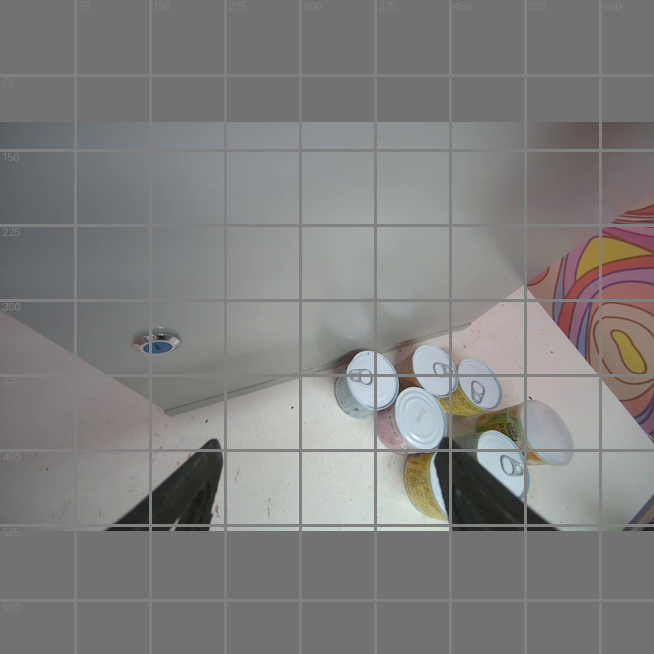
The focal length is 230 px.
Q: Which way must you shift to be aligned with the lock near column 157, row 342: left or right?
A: left
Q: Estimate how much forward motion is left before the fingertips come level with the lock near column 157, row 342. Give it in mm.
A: around 72 mm
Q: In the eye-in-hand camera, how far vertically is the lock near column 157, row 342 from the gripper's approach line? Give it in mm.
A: 8 mm up
